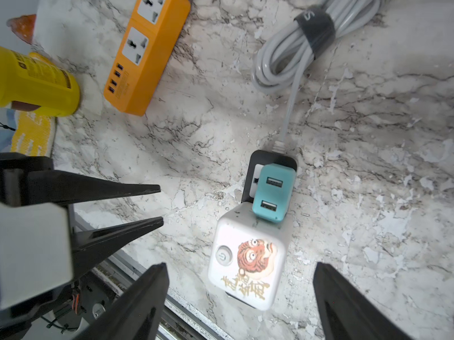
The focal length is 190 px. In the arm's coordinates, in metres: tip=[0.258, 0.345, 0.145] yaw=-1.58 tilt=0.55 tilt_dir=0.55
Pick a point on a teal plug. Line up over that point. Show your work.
Teal plug: pixel (278, 176)
Where the gripper would land: (256, 242)
Gap right in the picture ≈ 0.014 m
Gap up in the picture ≈ 0.045 m
Picture right, in the arm's axes = (cos(yaw), sin(yaw)) = (cos(-1.58), sin(-1.58)) = (-0.009, -1.000)
Picture up, in the arm's axes = (-sin(yaw), cos(yaw)) = (1.000, -0.009)
Move = gap right × picture right + gap up × picture up = 0.014 × (-0.009, -1.000) + 0.045 × (1.000, -0.009) = (0.045, -0.014) m
New position = tip + move = (0.258, 0.345) + (0.045, -0.014) = (0.303, 0.331) m
Distance to move = √(0.045² + (-0.014)²) = 0.047 m
Lined up already (within 0.02 m)? 0.047 ≥ 0.02, so no
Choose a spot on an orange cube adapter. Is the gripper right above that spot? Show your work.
Orange cube adapter: pixel (159, 17)
Where the gripper would land: (256, 242)
Gap right in the picture ≈ -0.131 m
Gap up in the picture ≈ 0.219 m
Picture right, in the arm's axes = (cos(yaw), sin(yaw)) = (cos(-1.58), sin(-1.58)) = (-0.009, -1.000)
Picture up, in the arm's axes = (-sin(yaw), cos(yaw)) = (1.000, -0.009)
Move = gap right × picture right + gap up × picture up = -0.131 × (-0.009, -1.000) + 0.219 × (1.000, -0.009) = (0.220, 0.129) m
New position = tip + move = (0.258, 0.345) + (0.220, 0.129) = (0.478, 0.474) m
Distance to move = √(0.220² + 0.129²) = 0.255 m
Lined up (within 0.02 m)? 0.255 ≥ 0.02, so no
